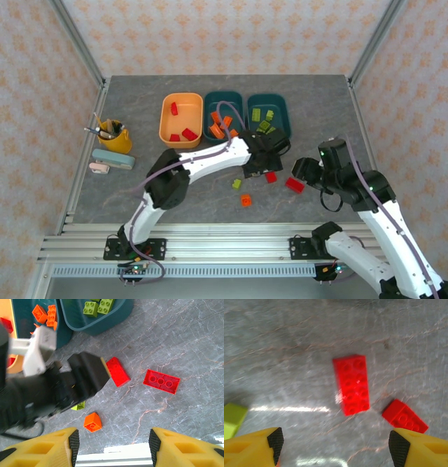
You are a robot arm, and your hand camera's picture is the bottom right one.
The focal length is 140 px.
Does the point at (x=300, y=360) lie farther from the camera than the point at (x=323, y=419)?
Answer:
No
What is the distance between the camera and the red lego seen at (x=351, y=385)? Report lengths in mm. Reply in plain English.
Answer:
Roughly 145 millimetres.
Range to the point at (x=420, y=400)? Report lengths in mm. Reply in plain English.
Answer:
Approximately 205 millimetres.
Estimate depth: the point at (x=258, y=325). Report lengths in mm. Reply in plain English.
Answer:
Depth: 125 millimetres.
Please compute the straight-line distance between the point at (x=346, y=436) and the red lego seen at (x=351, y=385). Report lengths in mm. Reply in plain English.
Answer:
Around 83 millimetres, point to point.
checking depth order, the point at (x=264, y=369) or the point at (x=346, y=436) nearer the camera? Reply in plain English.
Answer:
The point at (x=264, y=369) is the nearer one.
